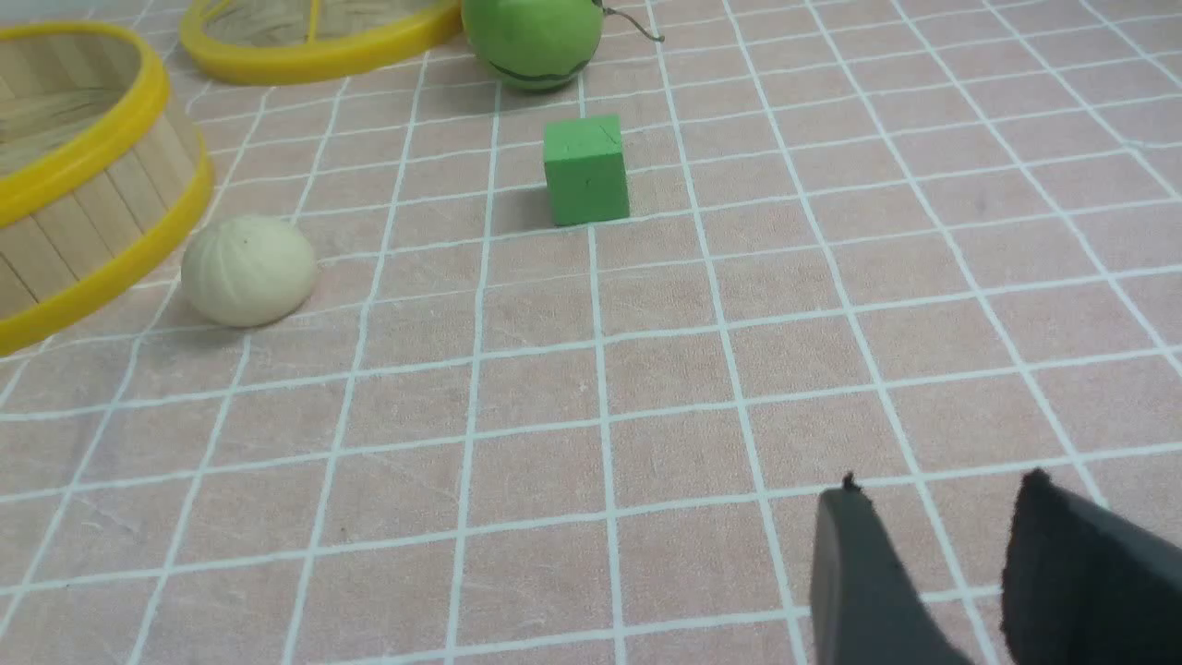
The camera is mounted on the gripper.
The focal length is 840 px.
<question>Can the hand, opened 16 mm, get around the green cube?
(a) Yes
(b) No</question>
<answer>b</answer>
<question>What's the distance from my viewpoint to the green cube?
(a) 375 mm
(b) 268 mm</question>
<answer>a</answer>
